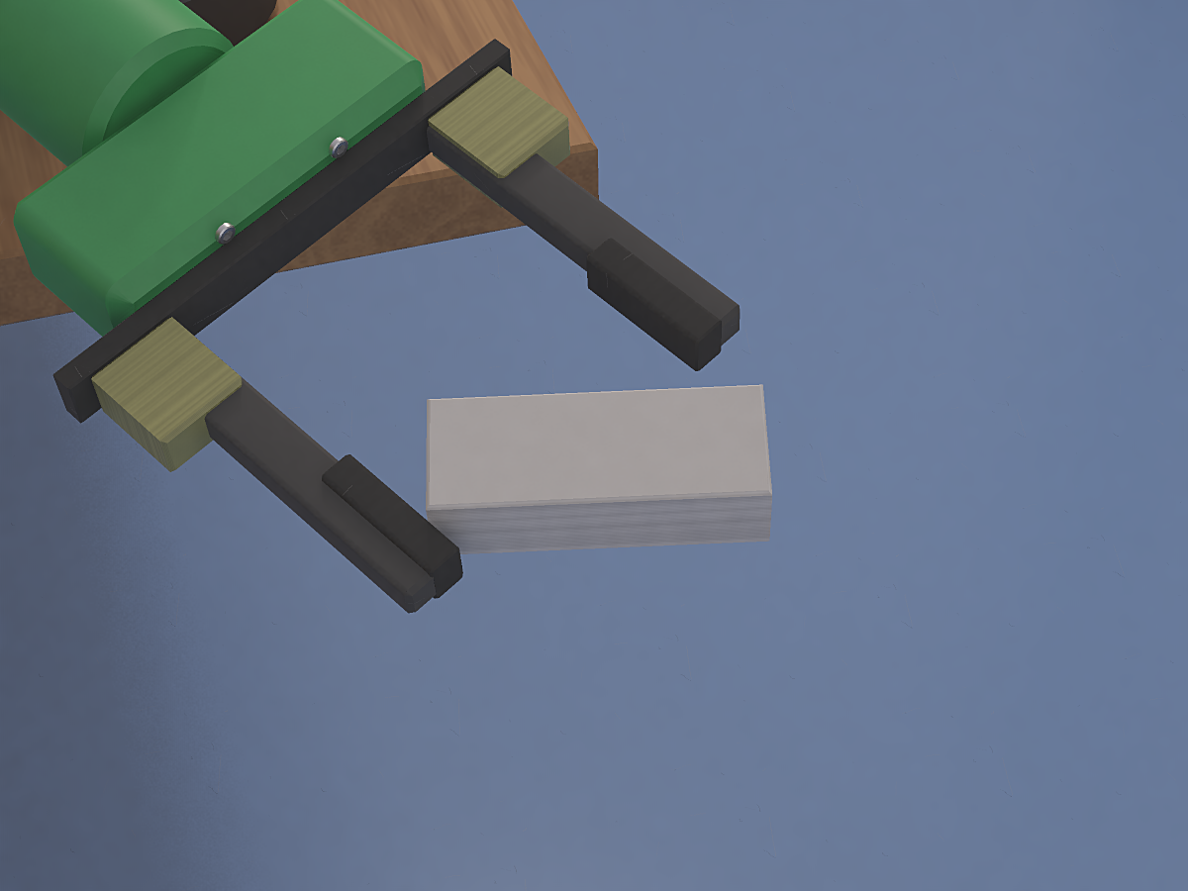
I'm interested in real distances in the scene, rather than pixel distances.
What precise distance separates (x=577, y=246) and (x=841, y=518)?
126.9 cm

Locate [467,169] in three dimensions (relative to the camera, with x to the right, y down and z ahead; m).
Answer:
(-0.029, -0.064, 0.546)

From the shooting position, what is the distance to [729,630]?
1.690 meters

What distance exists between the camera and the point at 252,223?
0.531 metres

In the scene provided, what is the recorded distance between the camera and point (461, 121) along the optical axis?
0.547 metres

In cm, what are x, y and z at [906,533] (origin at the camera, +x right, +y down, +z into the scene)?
(23.4, 6.6, 176.6)

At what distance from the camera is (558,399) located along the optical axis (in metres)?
0.499

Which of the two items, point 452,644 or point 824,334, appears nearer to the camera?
point 452,644

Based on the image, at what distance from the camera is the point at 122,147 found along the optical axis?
53.6cm

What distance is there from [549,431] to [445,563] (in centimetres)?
3.6

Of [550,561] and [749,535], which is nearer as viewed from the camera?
[749,535]

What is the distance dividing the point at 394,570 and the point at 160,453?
0.204ft

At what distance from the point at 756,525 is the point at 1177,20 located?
6.447 ft

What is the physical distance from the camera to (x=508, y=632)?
5.553ft

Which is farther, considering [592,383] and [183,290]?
[592,383]

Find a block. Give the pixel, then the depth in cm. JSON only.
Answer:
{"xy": [599, 469], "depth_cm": 48.9}

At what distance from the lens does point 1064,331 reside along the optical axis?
1951 millimetres

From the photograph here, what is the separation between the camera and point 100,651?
1.684m
